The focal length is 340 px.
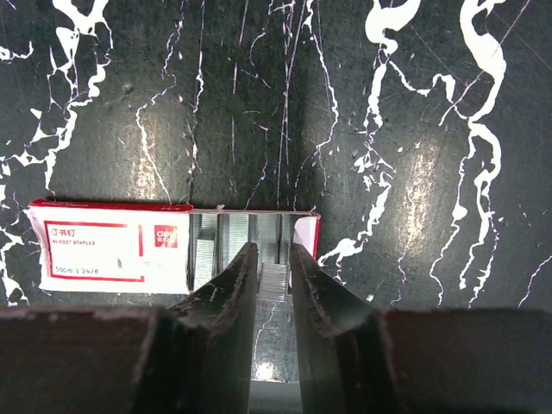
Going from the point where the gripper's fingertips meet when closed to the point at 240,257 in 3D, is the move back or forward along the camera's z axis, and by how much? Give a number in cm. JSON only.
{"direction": "back", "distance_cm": 2.2}

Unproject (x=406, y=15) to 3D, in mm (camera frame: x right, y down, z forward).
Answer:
(53, -81, 140)

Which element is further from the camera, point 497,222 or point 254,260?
point 497,222

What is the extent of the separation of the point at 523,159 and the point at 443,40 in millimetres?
67

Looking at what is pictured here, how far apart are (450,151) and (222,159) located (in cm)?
10.4

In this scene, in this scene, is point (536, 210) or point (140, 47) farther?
point (536, 210)

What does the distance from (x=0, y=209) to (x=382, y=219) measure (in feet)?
0.578

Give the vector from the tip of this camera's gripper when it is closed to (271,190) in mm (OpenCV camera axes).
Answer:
(-2, -29, 6)

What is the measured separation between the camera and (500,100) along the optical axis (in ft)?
0.490

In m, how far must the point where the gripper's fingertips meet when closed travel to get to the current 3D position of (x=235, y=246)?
0.020

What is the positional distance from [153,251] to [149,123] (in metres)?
0.056

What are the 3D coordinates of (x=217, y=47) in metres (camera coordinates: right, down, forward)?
(-0.026, -0.068, 0.140)

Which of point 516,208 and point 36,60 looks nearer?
point 36,60

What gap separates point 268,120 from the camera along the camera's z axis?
148mm

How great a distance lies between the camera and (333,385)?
0.216ft

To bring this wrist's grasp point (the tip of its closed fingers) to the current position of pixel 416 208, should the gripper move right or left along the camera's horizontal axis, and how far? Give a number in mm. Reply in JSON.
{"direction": "right", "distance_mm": 67}

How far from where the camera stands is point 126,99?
5.64 inches

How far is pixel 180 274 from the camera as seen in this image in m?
0.151

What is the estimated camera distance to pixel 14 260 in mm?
158

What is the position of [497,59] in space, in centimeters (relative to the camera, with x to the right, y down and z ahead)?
(9.5, -6.6, 14.5)

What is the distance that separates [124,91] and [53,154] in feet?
0.141

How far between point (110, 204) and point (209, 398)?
4.33 inches

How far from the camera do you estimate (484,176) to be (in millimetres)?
157

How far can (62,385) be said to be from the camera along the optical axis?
0.030 metres

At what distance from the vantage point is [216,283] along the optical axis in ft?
0.325
